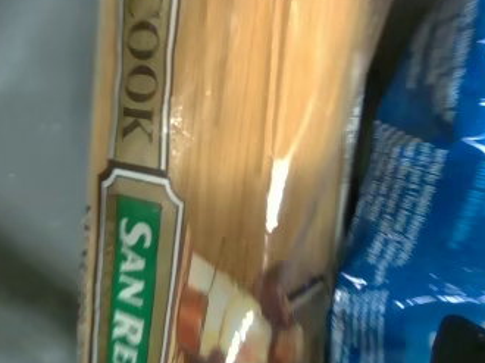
In the wrist camera image, does the gripper need to move up or down to point straight at the blue packet at (x=466, y=237)? Reply in plain English.

In the wrist camera image, pointing straight at the blue packet at (x=466, y=237) requires the gripper to move up.

How far should you strafe to line up with the blue packet at (x=466, y=237) (inches)? Reply in plain English.

To be in line with the blue packet at (x=466, y=237), the fingertips should slide 2.5 inches right.

How far in front of the end effector tip, along its axis, is the blue packet at (x=466, y=237) (inches)? Reply in plain English.

The approach-axis offset between the TCP and the blue packet at (x=466, y=237) is 0.6 inches.

